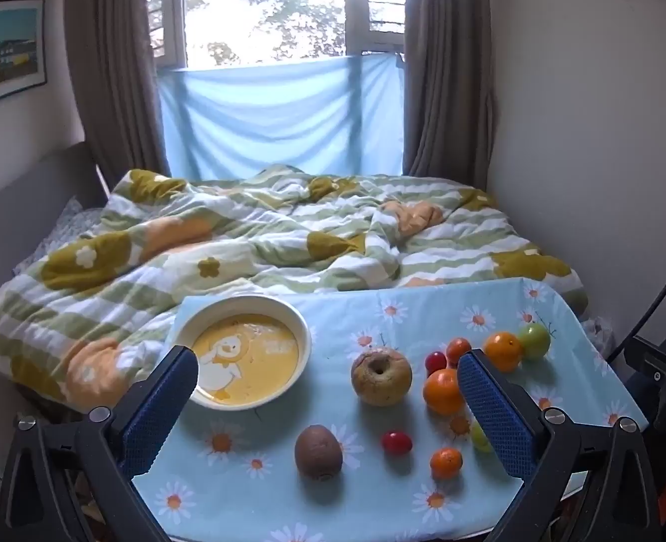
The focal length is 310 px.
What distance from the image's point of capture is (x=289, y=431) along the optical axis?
325 mm

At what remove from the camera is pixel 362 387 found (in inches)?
12.80

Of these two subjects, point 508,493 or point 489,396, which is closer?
point 489,396

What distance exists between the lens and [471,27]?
1.003 m

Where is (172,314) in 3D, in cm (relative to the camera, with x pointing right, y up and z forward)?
(-42.2, -11.8, 72.7)

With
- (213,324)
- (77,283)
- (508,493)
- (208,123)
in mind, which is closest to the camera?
(508,493)

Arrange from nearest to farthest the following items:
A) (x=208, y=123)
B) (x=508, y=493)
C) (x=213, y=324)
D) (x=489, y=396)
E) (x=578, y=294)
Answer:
(x=489, y=396) → (x=508, y=493) → (x=213, y=324) → (x=578, y=294) → (x=208, y=123)

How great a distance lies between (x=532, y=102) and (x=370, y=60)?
821 mm

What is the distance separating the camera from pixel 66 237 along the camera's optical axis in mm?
901

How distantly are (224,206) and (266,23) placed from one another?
1.026 meters

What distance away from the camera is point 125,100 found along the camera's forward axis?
106.0 centimetres

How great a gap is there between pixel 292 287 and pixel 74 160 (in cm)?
137.0

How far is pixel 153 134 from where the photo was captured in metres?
1.230

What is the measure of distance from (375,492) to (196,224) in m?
0.921

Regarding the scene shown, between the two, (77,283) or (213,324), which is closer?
(213,324)

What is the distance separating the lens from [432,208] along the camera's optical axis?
1.062 metres

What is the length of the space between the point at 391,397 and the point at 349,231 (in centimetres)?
74.9

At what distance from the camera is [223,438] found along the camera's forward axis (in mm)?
312

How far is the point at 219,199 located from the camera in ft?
3.232

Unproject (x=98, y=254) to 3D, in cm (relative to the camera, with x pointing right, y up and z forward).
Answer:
(-73.4, 4.7, 75.8)

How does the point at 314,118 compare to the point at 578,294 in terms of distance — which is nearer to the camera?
the point at 578,294

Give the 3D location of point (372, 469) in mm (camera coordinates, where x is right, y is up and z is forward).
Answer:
(44, -219, 285)

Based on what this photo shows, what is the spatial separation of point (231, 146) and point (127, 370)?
4.224ft
